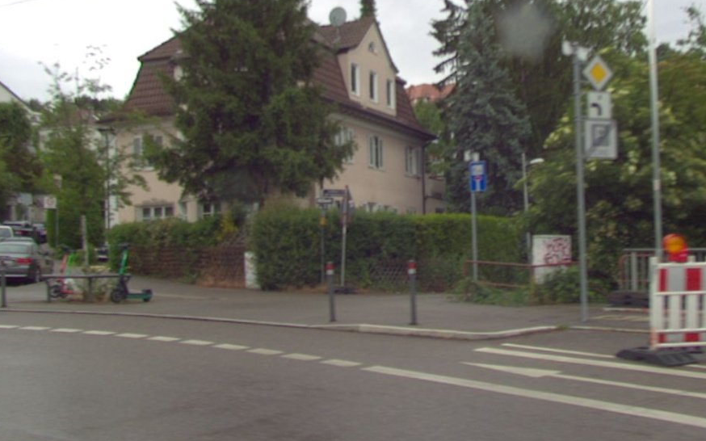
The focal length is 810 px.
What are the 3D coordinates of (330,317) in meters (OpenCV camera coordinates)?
(-0.36, 1.59, 13.60)

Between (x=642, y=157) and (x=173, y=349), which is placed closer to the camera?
(x=173, y=349)

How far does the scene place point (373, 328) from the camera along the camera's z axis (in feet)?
38.0

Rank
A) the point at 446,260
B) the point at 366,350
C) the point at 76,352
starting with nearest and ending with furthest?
1. the point at 366,350
2. the point at 76,352
3. the point at 446,260

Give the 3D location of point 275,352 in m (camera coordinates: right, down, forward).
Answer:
(-0.95, 1.59, 9.97)

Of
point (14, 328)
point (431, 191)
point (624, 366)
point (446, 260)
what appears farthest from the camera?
point (431, 191)

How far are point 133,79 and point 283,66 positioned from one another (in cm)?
1259

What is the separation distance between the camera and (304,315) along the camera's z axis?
46.4ft

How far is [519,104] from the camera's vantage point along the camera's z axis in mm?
42491

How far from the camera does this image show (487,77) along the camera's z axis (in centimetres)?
3854

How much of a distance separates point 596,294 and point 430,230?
34.0ft

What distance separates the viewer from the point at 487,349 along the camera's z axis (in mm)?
9799

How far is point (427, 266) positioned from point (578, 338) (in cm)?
1439

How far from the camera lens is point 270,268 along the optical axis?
75.7ft

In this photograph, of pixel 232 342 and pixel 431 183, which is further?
pixel 431 183

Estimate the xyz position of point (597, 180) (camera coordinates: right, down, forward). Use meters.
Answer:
(5.07, -0.81, 16.52)

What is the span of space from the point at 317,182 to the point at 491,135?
12199 mm

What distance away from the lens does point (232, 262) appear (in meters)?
24.7

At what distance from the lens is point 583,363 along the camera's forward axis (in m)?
8.50

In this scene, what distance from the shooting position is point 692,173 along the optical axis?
16.3 metres

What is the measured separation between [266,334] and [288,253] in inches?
443

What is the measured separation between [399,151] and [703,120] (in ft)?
73.0
